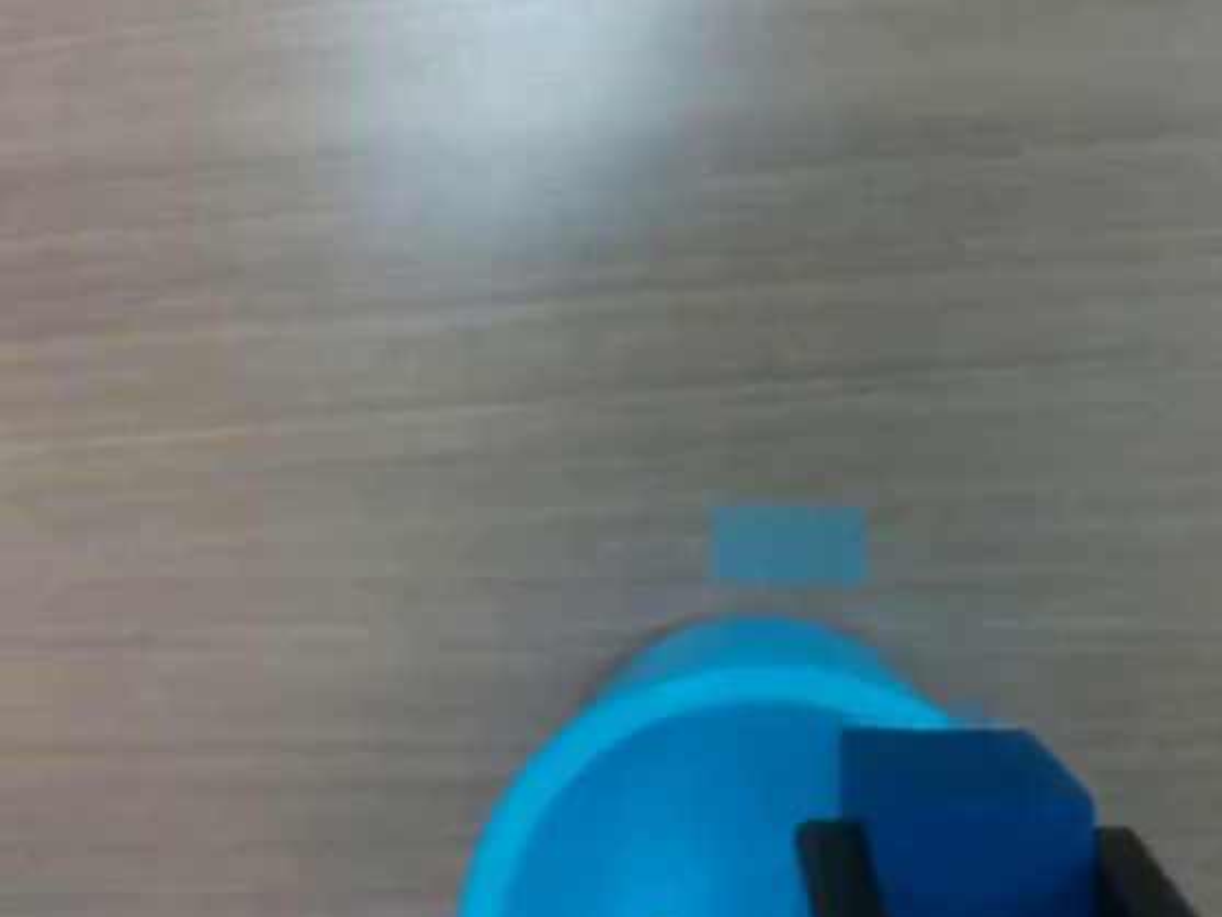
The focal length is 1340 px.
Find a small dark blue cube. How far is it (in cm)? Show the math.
Position in the image: (959, 832)
Opposite edges: (869, 846), (1095, 846)
Size in the image = 1095 − 869 = 226 px
Actual size ≈ 2.5 cm
Distance = focal length × actual size / size in the image = 1340 × 2.5 / 226 = 14.8 cm
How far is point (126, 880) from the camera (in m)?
0.297
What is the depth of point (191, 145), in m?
0.281
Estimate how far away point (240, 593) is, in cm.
29.0
